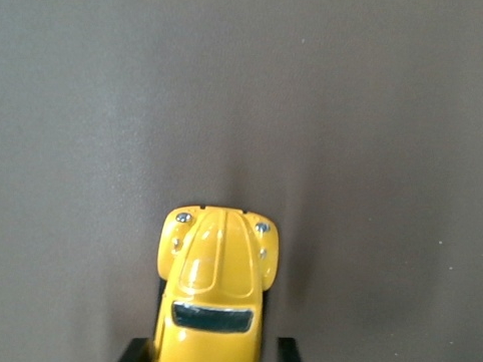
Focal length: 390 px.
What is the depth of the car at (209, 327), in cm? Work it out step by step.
Physical size ≈ 3.9 cm
Endpoints: (157, 322), (261, 332)
Size in the image = sqrt((261 - 157)^2 + (332 - 322)^2) = 104 px
Depth = focal length * physical size / size in the image = 390 * 3.9 / 104 = 14.6 cm
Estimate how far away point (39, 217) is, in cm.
16.4
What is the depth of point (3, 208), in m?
0.16
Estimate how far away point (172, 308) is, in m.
0.14
